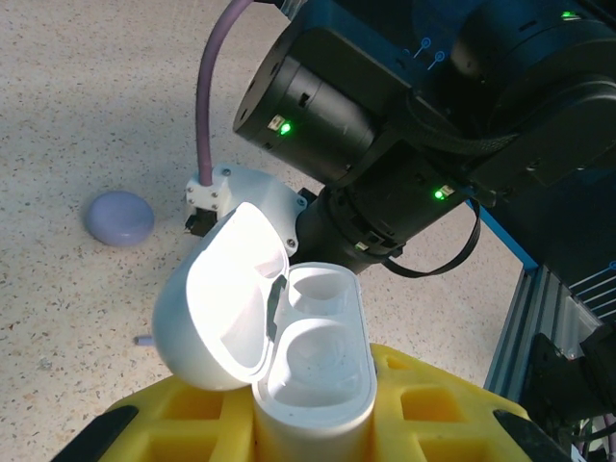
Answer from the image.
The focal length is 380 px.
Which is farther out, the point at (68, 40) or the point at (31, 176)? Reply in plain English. It would be the point at (68, 40).
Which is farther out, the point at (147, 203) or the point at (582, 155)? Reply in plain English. It would be the point at (147, 203).
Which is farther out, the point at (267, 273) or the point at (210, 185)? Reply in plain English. It would be the point at (210, 185).
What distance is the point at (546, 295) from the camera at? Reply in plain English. 642 millimetres from the camera.
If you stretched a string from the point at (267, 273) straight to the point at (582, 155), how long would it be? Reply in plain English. It comes to 139 millimetres.
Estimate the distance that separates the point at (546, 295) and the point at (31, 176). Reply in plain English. approx 738 millimetres
